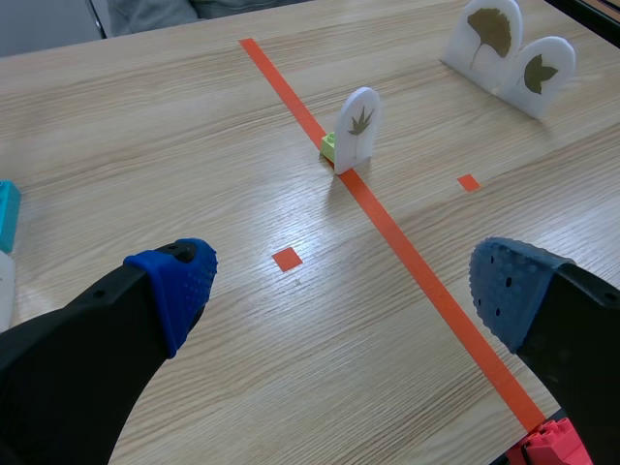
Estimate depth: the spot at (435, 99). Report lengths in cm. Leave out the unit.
47.1
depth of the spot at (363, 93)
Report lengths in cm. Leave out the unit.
32.9
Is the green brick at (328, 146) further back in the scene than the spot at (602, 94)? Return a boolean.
False
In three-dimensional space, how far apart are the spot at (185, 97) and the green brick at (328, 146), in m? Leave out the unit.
0.181
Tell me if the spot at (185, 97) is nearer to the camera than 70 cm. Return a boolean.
True
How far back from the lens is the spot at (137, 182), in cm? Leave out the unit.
36.3
